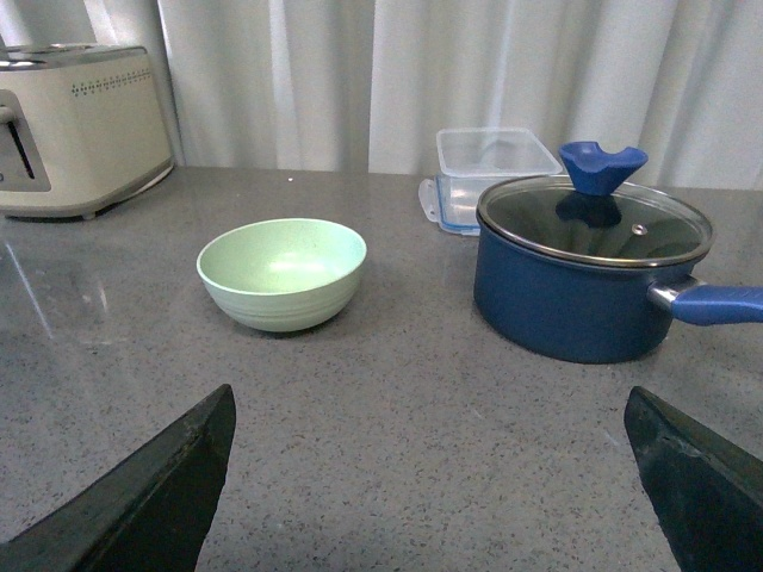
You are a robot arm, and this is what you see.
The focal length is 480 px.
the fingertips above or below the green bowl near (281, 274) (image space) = below
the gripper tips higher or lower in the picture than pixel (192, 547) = higher
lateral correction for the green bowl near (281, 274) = left
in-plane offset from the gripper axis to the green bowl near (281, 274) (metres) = 0.099 left, 0.130 down
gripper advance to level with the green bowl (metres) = 0.301
